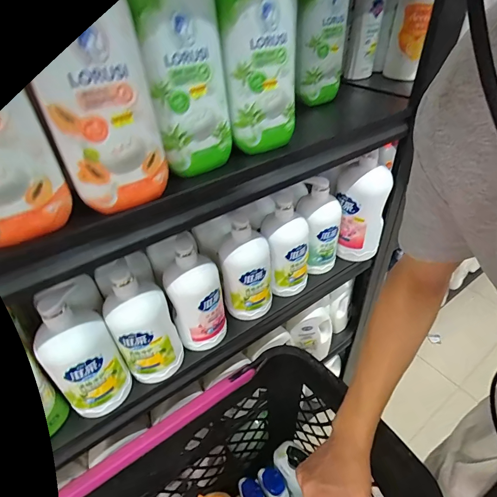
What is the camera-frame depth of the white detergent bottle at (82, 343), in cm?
48.9
